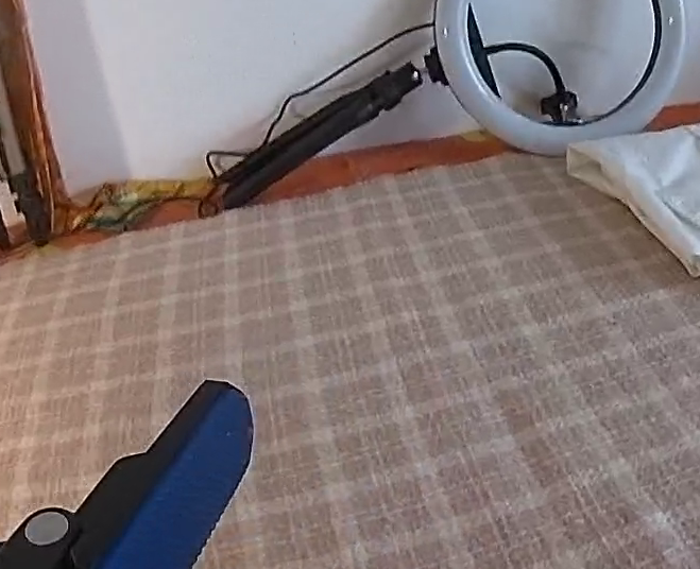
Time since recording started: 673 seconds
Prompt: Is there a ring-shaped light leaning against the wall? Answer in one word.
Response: Yes

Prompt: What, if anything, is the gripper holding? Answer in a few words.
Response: Nothing

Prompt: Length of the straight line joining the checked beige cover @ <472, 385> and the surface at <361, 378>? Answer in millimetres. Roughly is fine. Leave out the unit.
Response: 67

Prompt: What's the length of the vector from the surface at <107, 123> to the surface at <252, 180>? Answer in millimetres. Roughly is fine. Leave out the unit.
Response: 158

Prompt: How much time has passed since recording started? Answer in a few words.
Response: 673 seconds

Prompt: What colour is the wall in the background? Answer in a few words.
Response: White

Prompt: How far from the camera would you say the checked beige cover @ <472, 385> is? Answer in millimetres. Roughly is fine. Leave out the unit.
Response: 385

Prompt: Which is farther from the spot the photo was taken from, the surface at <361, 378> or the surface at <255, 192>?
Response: surface at <255, 192>

